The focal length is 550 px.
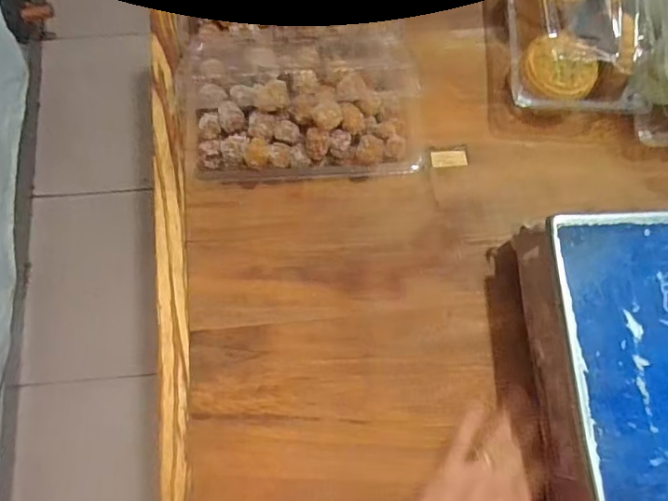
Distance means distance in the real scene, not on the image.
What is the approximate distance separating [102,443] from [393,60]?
41.92 inches

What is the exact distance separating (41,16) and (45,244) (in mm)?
477

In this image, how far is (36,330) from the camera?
113.6 centimetres

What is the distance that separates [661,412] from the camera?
1.189 feet

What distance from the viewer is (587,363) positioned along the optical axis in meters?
0.368

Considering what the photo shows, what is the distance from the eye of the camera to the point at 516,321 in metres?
0.467

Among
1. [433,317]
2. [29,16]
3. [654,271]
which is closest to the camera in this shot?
[654,271]

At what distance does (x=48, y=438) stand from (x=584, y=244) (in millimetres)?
1127

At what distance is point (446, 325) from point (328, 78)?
0.795 feet

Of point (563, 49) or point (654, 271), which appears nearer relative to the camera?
point (654, 271)

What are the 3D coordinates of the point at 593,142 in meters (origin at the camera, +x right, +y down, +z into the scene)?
(0.248, -0.104, 0.523)

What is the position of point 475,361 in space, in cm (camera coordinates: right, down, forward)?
(12.1, 9.5, 46.8)

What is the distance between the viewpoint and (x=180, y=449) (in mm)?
453

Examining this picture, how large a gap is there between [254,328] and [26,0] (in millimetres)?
1008

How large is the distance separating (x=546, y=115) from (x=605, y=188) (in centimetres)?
8.8

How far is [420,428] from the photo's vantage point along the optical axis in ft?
1.484

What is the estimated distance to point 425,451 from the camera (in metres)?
0.447

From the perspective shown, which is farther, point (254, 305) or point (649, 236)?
point (254, 305)

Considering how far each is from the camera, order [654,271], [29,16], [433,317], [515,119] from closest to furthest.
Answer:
[654,271]
[433,317]
[515,119]
[29,16]

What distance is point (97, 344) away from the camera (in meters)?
1.226

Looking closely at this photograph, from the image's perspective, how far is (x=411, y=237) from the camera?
0.492 meters

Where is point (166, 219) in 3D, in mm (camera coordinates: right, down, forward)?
(-153, -28, 497)

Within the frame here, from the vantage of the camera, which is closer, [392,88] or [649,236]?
[649,236]
